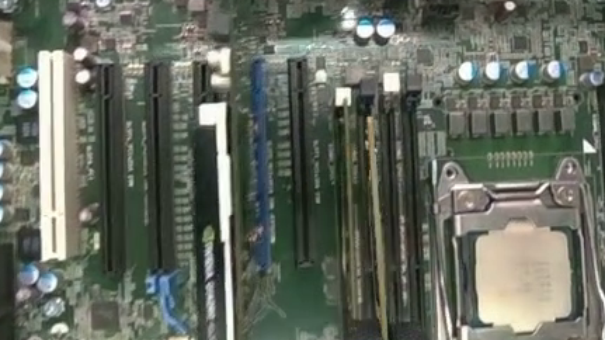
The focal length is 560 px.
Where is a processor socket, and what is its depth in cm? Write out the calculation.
Location: (520, 299)
Edge pixels: (432, 269), (598, 265)
Apparent size = √((598 − 432)² + (269 − 265)²) = 166 px
Physical size ≈ 7.6 cm
Distance from the camera = focal length × physical size / apparent size = 560 × 7.6 / 166 = 25.6 cm
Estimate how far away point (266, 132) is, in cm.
24.7
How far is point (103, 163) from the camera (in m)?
0.234
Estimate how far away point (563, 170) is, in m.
0.257
